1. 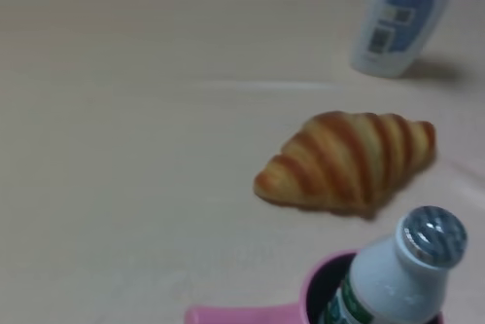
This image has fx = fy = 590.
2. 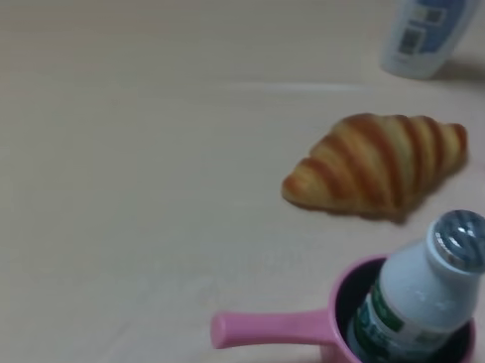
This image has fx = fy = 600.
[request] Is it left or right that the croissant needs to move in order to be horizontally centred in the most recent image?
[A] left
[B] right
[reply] A
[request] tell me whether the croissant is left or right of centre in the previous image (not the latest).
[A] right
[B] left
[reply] A
